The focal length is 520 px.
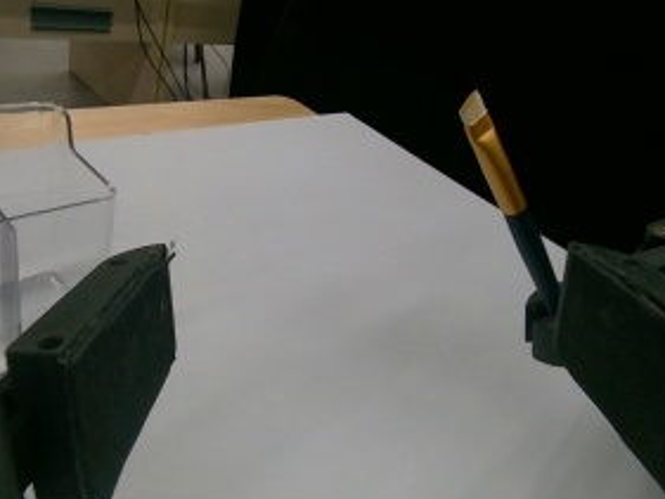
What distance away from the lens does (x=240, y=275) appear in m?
0.33

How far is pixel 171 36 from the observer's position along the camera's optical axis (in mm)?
1568

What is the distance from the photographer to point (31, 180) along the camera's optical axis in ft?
0.78

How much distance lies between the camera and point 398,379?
299 mm

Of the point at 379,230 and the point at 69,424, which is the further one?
the point at 379,230

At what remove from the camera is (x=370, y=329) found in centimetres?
32.7

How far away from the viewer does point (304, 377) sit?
0.28m

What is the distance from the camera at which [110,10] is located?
1383 millimetres

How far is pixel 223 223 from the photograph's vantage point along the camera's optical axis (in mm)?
372

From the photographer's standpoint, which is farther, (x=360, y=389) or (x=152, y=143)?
(x=152, y=143)

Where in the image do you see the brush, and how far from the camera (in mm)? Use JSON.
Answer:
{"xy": [502, 190], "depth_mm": 150}

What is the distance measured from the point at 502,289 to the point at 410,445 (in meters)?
0.19

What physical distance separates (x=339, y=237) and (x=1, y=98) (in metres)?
1.66

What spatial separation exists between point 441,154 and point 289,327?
112.7 centimetres

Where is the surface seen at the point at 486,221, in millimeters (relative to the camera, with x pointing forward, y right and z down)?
(508, 150, -28)

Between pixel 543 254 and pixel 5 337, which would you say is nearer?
pixel 543 254

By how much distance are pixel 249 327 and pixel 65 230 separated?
0.12 meters

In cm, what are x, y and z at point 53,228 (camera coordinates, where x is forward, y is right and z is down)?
(19.8, -11.0, -0.8)
